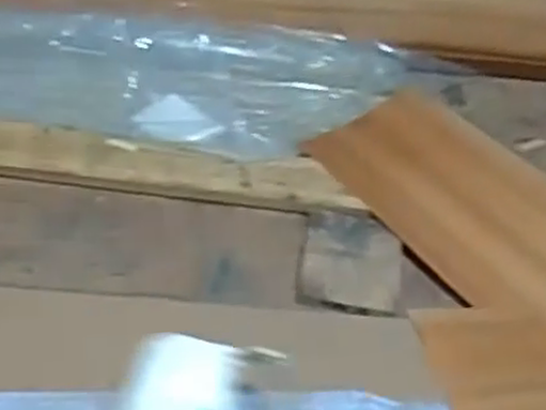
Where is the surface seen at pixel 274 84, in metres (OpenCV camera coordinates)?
(0.001, -0.157, 1.036)

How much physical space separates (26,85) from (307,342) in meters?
0.513

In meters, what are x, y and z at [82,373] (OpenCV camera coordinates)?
(-0.169, 0.149, 0.698)

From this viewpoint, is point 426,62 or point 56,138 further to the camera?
point 426,62

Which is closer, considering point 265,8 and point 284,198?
point 284,198

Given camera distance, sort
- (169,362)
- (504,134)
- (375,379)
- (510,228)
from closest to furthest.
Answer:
1. (169,362)
2. (375,379)
3. (510,228)
4. (504,134)

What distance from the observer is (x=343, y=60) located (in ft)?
3.489

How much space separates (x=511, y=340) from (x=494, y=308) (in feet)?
0.123

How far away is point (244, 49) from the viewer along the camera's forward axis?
1.031m

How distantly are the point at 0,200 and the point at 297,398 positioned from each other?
0.386 m

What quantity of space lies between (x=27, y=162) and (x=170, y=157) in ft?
0.512

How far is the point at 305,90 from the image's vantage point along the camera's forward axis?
3.408 feet

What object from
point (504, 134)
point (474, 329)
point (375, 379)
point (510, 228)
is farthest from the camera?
point (504, 134)

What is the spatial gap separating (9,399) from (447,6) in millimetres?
1251

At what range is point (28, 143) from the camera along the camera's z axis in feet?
2.862

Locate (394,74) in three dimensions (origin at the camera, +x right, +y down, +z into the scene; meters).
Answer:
(0.163, -0.175, 1.076)

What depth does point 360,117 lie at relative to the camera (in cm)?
99.9

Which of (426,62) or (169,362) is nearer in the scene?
(169,362)

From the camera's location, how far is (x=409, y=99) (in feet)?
3.321

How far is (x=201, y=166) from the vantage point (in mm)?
883

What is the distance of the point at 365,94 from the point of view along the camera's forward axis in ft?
3.347

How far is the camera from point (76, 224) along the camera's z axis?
81.5 cm

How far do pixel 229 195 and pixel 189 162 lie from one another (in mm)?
60
